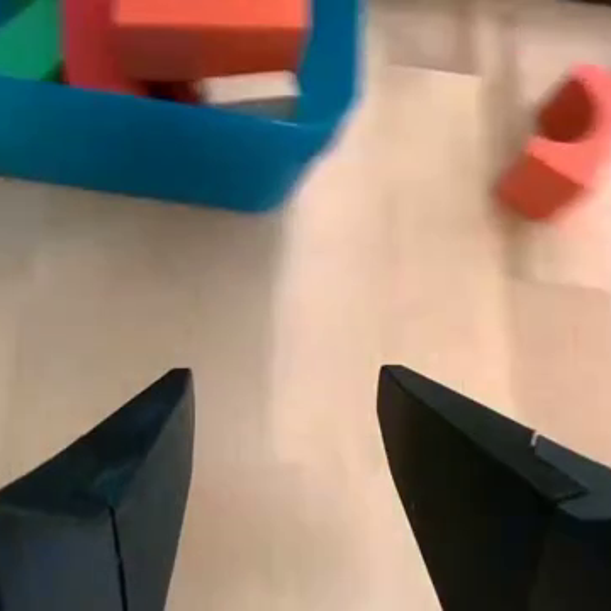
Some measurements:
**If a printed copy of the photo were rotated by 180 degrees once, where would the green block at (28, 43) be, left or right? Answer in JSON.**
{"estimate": "right"}

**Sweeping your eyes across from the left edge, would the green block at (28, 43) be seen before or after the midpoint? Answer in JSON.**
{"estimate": "before"}

